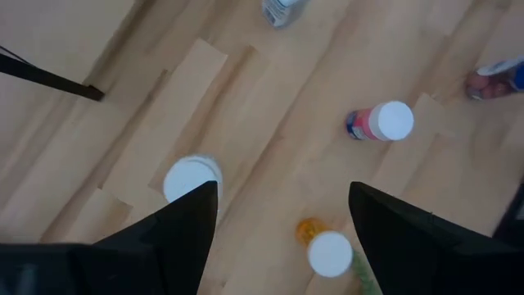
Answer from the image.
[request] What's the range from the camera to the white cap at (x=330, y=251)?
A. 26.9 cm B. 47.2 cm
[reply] A. 26.9 cm
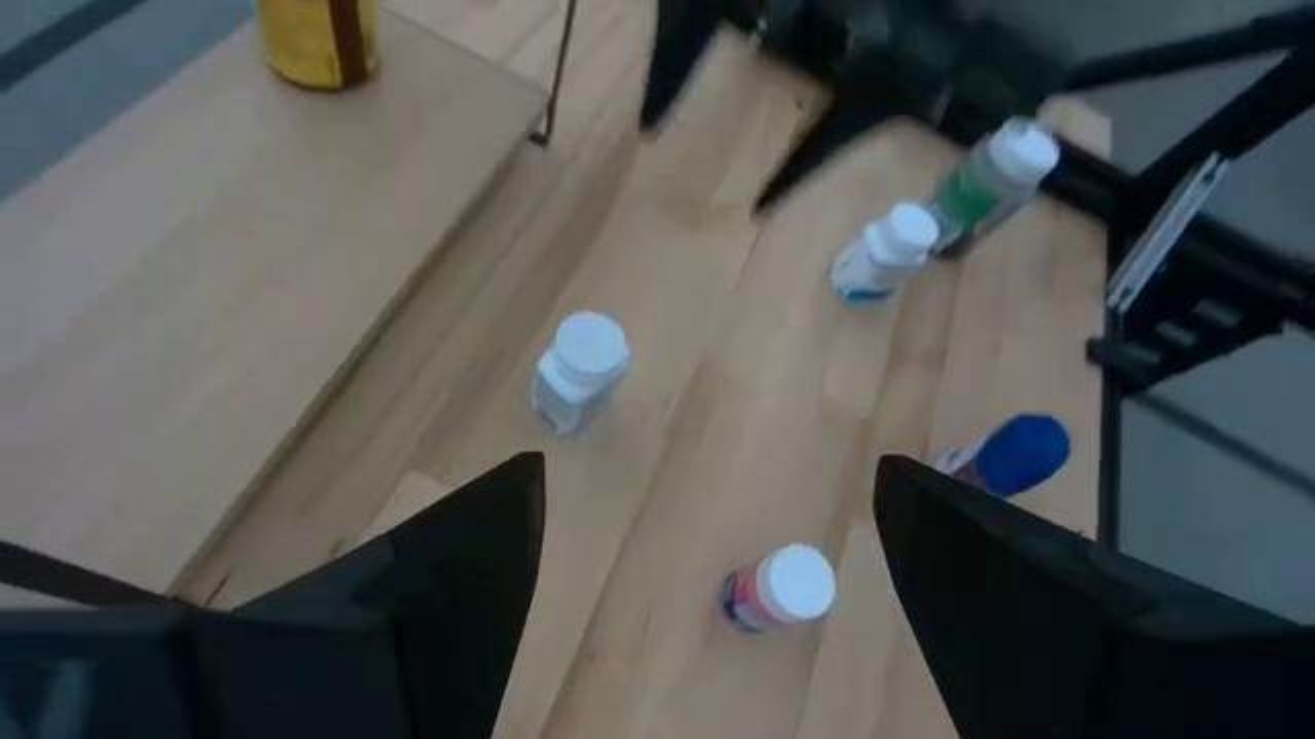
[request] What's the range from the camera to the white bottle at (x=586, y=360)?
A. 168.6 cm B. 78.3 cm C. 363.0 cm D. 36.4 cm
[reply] D. 36.4 cm
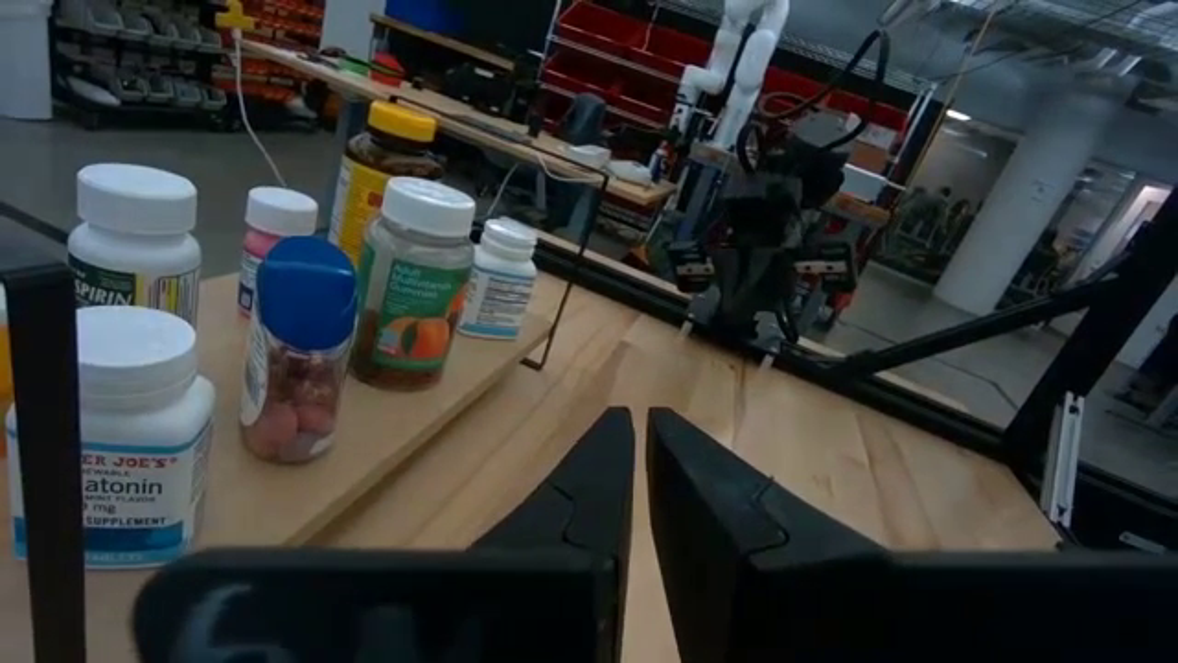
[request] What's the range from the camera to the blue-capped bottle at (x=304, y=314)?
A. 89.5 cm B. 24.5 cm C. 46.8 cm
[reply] B. 24.5 cm
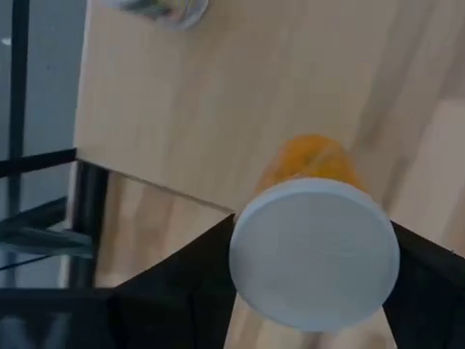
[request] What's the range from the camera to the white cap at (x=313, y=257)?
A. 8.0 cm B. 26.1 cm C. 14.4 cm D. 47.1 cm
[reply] A. 8.0 cm
